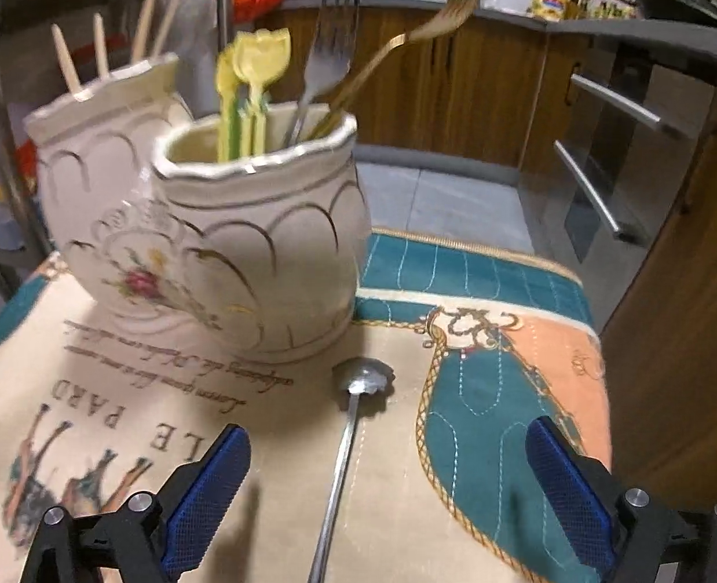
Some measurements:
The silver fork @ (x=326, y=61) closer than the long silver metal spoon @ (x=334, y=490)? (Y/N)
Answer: N
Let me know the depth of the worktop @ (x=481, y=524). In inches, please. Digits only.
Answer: 4.2
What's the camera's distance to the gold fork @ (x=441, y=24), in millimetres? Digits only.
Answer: 108
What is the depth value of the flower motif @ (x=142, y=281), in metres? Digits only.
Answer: 0.142
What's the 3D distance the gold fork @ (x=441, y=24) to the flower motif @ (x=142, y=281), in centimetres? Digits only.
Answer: 16.5
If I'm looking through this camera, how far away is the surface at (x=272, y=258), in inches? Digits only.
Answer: 4.6
